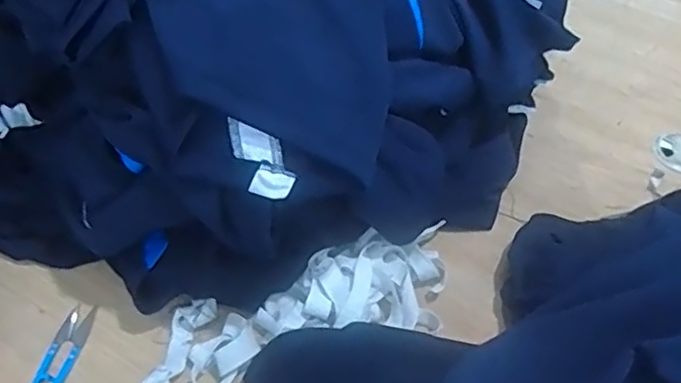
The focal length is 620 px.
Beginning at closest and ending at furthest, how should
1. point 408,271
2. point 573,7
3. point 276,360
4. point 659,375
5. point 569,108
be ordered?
point 659,375 → point 276,360 → point 408,271 → point 569,108 → point 573,7

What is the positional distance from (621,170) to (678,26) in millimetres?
293

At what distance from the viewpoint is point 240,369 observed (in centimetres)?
55.1

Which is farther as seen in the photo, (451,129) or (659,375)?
(451,129)

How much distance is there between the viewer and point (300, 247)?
568 mm

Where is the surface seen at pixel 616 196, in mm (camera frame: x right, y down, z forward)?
(304, 6, 690)

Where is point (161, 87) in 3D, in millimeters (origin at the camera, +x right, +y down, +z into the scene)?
(-133, -77, 467)

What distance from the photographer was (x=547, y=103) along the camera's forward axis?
77.0 cm

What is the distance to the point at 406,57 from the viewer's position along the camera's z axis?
53.6 cm

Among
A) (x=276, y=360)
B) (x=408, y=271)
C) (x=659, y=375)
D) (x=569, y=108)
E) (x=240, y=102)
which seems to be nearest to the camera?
(x=659, y=375)

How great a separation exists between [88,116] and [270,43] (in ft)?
0.592

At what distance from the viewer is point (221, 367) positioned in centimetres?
54.6

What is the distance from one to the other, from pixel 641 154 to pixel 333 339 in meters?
0.435

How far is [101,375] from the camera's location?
0.559 metres

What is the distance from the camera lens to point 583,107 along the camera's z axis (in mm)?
769

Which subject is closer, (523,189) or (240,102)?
(240,102)

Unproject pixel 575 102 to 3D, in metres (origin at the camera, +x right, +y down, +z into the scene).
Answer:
(0.288, -0.109, 0.774)

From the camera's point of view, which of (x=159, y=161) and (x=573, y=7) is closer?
(x=159, y=161)

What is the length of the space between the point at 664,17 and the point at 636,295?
1.930ft

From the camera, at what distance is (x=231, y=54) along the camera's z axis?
46.8cm

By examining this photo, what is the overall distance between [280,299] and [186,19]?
269mm

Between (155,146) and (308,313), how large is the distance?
202 mm

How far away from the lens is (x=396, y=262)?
60.6cm
